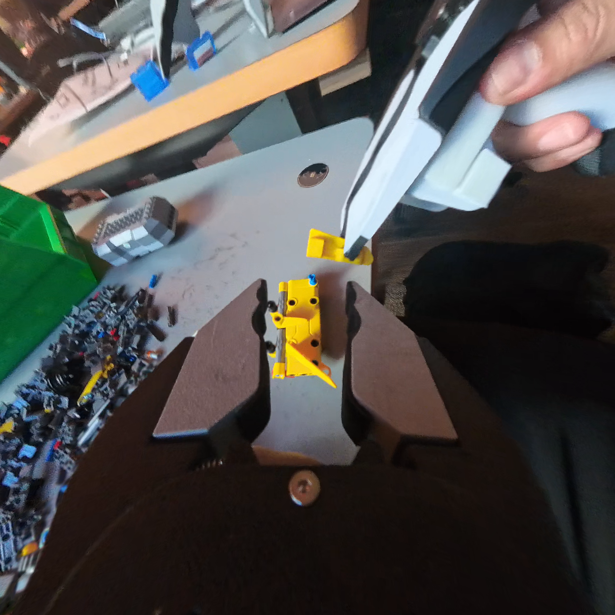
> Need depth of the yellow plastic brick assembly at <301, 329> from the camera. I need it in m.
Roughly 0.178 m.
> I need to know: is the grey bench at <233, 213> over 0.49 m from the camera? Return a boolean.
False
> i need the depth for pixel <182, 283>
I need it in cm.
Around 27.8 cm.
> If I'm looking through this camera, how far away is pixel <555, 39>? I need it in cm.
It's 9.3 cm away.
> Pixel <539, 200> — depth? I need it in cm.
The camera is 85.0 cm from pixel <539, 200>.
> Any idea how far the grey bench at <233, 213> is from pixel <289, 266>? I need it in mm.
Straight line: 120 mm.
